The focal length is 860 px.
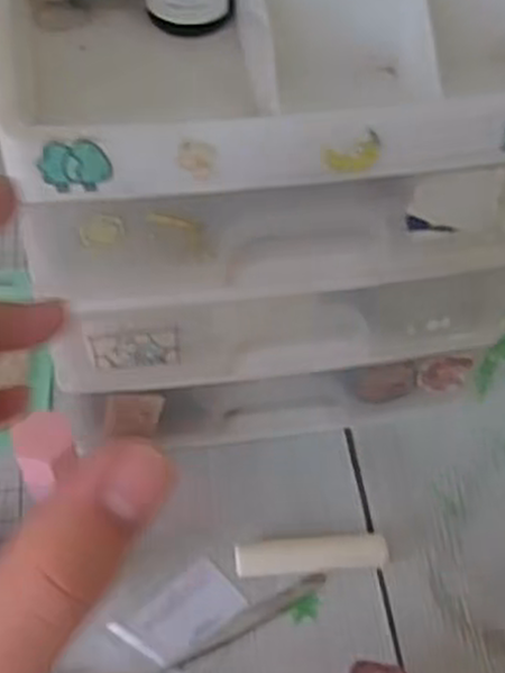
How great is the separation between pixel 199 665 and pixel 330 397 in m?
0.16

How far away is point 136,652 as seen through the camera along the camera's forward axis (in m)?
0.42

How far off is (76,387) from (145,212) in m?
0.12

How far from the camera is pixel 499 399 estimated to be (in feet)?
1.72

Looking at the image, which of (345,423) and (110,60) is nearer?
(110,60)

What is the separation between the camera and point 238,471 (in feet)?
1.58

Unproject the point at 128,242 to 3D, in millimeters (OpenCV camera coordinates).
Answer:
(-51, -39, 356)

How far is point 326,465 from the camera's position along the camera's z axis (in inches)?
19.20

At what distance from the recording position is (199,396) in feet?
1.59

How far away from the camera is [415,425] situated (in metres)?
0.50

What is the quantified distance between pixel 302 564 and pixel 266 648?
0.154 ft

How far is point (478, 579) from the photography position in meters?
0.45

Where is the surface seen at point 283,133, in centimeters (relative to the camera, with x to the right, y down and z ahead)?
(1.1, -7.4, 32.1)

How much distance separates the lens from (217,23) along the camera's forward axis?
380 mm

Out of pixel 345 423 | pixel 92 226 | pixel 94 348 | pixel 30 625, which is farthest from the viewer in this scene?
pixel 345 423

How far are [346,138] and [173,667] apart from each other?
264 millimetres

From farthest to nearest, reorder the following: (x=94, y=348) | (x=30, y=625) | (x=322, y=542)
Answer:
(x=322, y=542)
(x=94, y=348)
(x=30, y=625)

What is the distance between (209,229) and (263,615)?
205 millimetres

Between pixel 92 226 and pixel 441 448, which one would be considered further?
pixel 441 448

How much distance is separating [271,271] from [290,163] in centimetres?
7.2

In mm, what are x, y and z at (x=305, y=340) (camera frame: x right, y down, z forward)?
(27, 2, 435)

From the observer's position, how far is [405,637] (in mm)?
432

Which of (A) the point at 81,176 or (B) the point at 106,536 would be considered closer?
(B) the point at 106,536
